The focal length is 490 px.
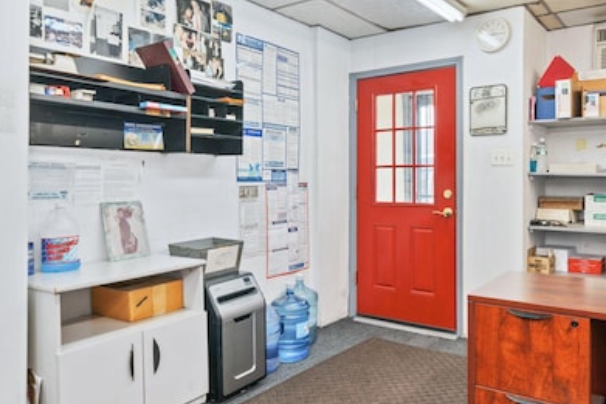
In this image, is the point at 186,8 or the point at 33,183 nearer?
the point at 33,183

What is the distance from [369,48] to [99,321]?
3.12m

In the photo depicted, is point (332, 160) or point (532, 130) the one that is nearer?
point (532, 130)

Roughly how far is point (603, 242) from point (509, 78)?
4.97 feet

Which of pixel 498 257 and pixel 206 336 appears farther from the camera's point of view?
pixel 498 257

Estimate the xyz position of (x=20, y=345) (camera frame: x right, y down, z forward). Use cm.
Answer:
(-117, 60, 227)

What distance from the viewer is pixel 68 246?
2.61 metres

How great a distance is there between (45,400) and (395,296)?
2.79 metres

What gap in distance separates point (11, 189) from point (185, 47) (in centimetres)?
148

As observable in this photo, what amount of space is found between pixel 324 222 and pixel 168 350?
1966 millimetres

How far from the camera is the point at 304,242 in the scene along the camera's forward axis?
4.24m

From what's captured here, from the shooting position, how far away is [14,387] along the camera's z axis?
226cm

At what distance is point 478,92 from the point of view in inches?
148

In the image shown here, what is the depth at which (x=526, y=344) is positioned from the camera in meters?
1.90

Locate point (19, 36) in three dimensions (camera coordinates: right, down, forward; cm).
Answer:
(-120, -71, 220)

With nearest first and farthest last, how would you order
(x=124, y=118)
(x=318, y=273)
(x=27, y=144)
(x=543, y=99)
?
(x=27, y=144) < (x=124, y=118) < (x=543, y=99) < (x=318, y=273)

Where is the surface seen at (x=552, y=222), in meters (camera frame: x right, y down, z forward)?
(1.94, 0.16, 3.61)

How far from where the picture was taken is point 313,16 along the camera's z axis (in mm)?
3927

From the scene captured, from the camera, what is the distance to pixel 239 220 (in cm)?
369

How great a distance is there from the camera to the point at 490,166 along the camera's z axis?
12.3 ft

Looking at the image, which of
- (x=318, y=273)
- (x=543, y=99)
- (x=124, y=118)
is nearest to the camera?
(x=124, y=118)

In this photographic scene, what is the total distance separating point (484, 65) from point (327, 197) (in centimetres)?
174

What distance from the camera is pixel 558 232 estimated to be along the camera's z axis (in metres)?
3.89
